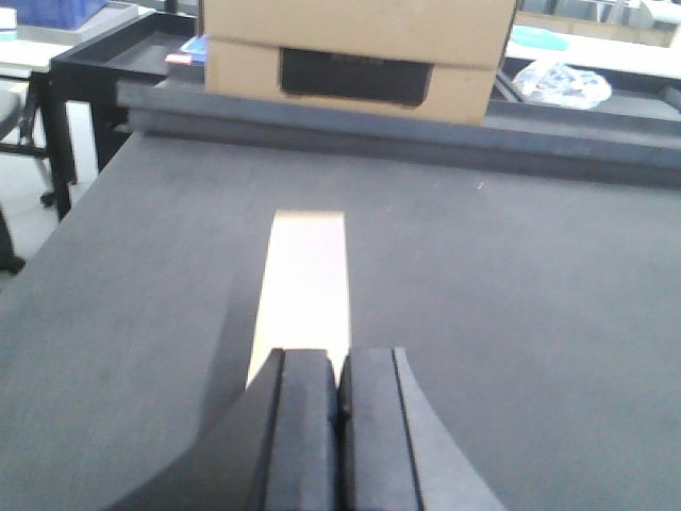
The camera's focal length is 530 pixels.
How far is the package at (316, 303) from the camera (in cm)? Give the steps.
True span ≈ 6.8 cm
Endpoints: (259, 295), (349, 309)
Span in pixels = √((349 - 259)² + (309 - 295)²) = 91 px
Distance from the camera = focal length · true span / span in pixels = 530 · 6.8 / 91 = 39.6 cm
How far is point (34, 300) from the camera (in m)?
0.500
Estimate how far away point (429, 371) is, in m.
0.487
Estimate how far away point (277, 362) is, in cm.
10.9
